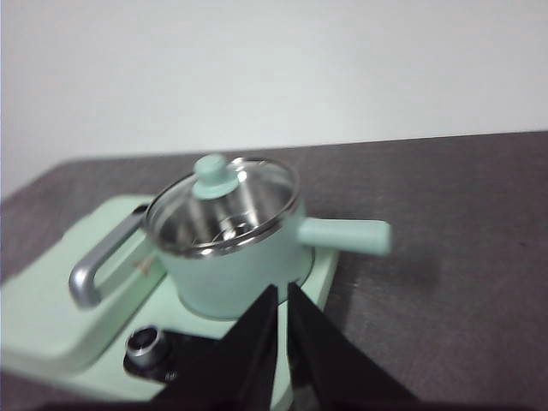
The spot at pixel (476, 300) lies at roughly 15.6 inches from the camera.
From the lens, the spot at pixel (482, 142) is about 25.9 inches away.
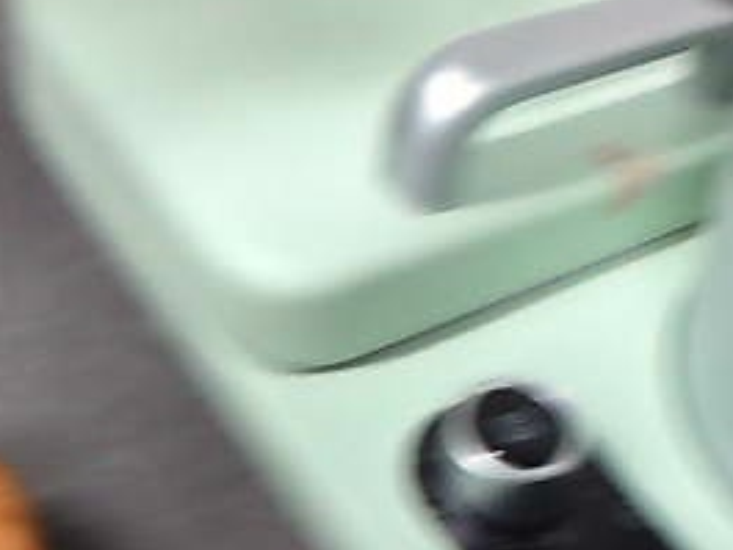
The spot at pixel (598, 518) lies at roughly 11.9 inches from the camera.
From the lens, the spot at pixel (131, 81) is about 14.4 inches away.
